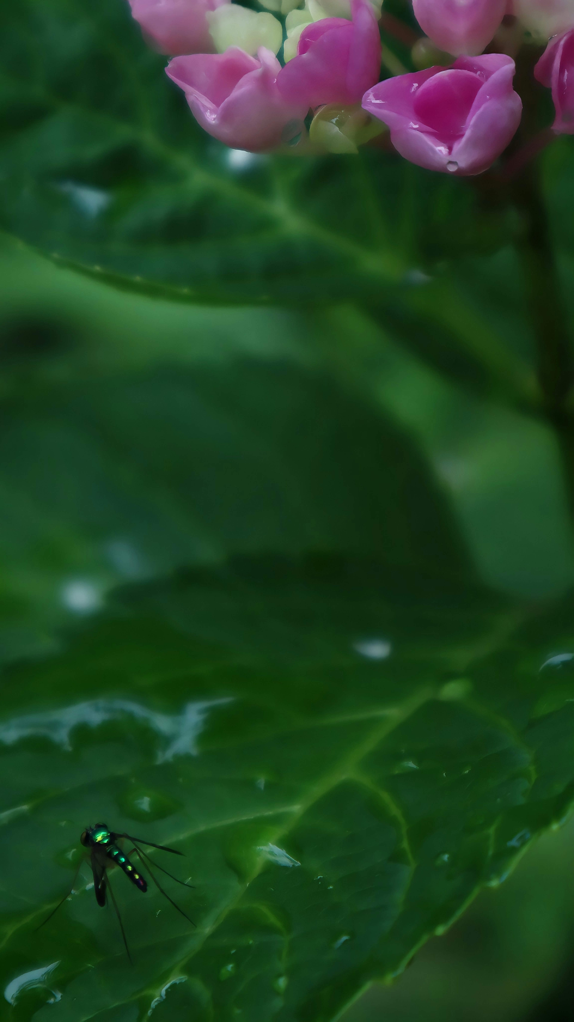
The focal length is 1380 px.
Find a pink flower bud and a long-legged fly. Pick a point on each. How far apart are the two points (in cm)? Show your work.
Pink flower bud: at (450, 112), depth ~ 9.4 cm
Long-legged fly: at (115, 856), depth ~ 9.8 cm
Difference across the image ~ 5.7 cm
Depth difference = 9.8 - 9.4 = 0.4 cm
Straight-line distance = sqrt(difference across the image**2 + depth difference**2) = sqrt(5.7**2 + 0.4**2) = 5.7 cm
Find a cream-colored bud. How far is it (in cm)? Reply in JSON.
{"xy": [343, 128], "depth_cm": 9.8}
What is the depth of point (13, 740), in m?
0.109
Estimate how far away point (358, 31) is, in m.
0.092
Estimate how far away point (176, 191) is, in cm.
11.6
